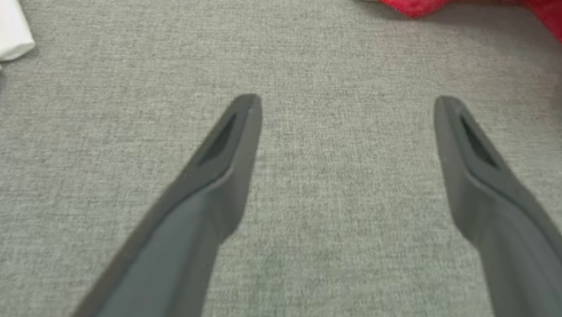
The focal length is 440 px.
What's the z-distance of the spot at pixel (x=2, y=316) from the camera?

0.14 m

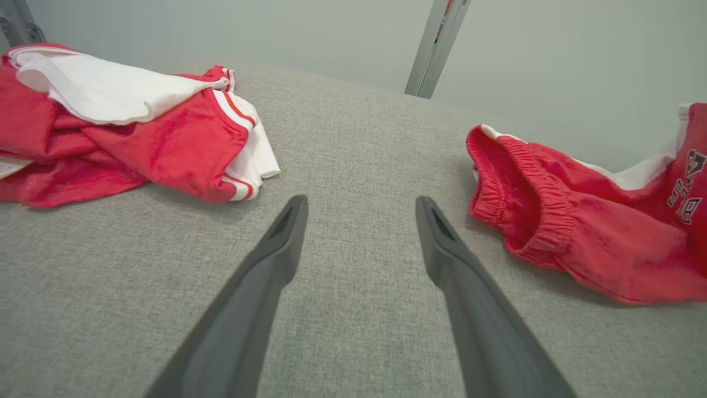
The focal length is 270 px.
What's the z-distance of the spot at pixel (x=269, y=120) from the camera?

0.26 m

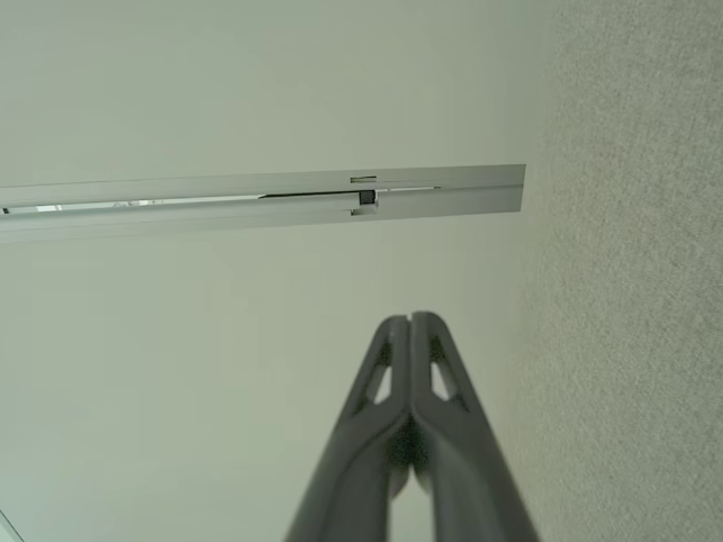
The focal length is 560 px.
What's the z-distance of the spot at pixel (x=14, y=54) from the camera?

0.66 m

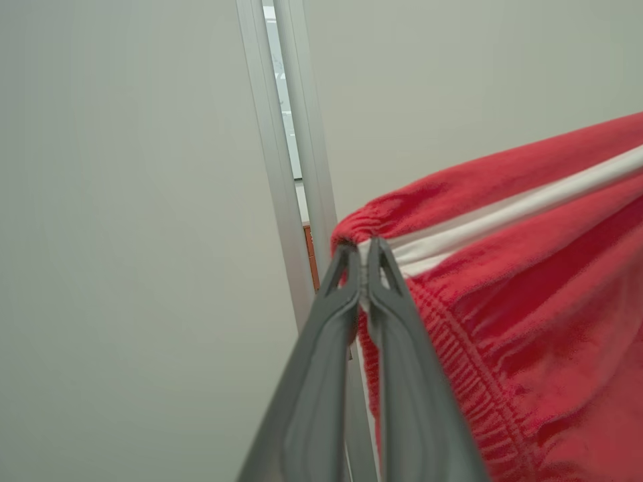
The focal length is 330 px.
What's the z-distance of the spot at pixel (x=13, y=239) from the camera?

0.36 m

